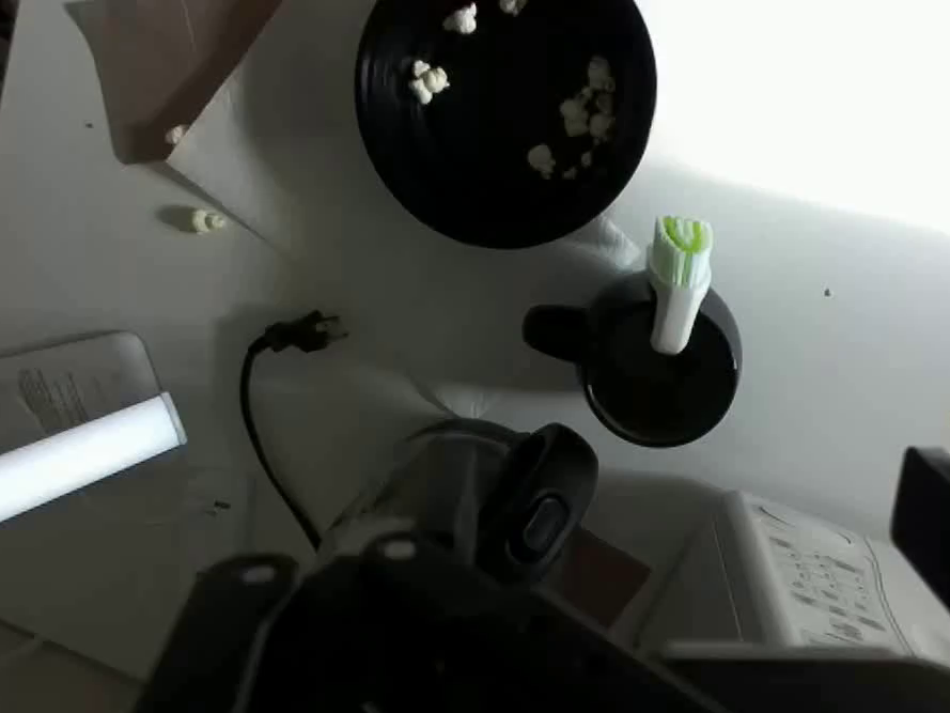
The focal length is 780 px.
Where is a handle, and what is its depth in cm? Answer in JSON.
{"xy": [556, 322], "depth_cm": 48.3}
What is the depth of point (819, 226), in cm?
51.9
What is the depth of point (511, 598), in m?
0.10
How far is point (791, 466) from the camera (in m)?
0.57
